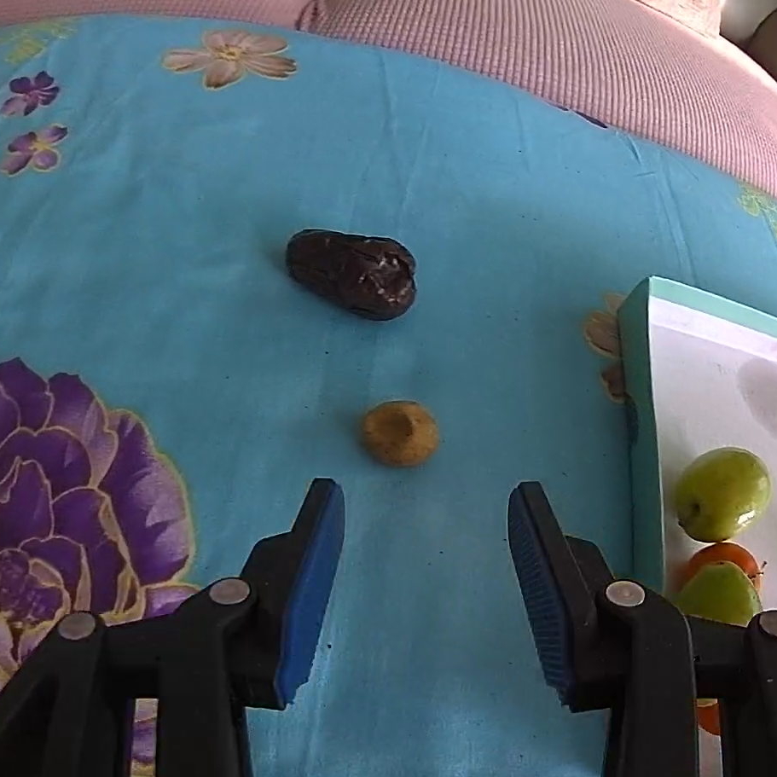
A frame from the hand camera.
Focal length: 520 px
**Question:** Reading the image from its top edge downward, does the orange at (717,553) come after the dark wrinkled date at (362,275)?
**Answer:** yes

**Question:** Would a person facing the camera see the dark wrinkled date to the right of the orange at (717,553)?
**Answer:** yes

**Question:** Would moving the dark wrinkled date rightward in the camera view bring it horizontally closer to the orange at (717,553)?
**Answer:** yes

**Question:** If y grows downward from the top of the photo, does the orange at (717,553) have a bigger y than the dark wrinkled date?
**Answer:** yes

